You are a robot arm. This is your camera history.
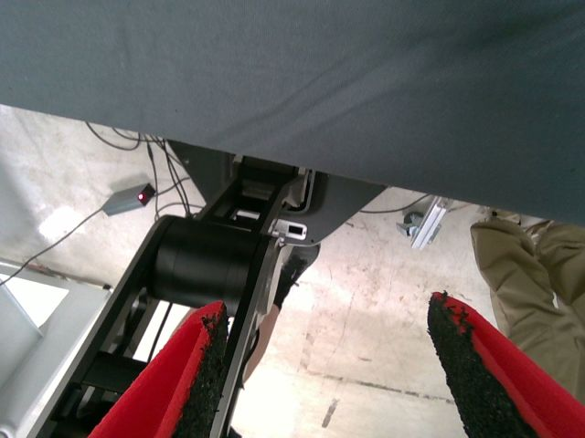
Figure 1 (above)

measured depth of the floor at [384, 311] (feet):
5.6
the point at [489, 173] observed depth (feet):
0.5
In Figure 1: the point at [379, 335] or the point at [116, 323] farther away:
point at [379, 335]
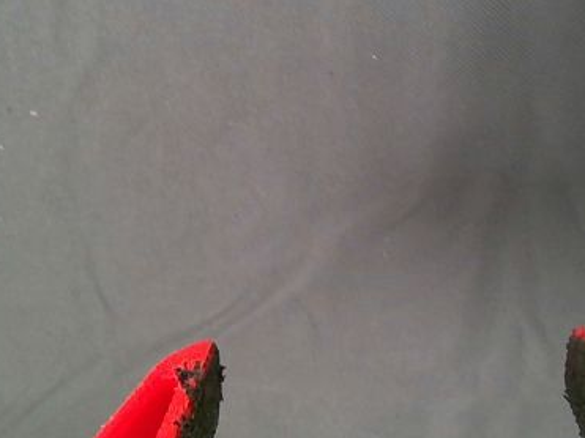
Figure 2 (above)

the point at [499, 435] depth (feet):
0.9
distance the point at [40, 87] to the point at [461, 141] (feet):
0.5
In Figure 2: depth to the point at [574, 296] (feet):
0.7
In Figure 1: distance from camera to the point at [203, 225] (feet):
1.6
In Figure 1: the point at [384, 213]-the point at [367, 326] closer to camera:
point at [384, 213]
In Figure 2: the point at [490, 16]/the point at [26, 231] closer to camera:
point at [490, 16]
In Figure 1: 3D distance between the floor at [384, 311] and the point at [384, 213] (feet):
2.0
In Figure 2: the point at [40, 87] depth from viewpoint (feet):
0.7
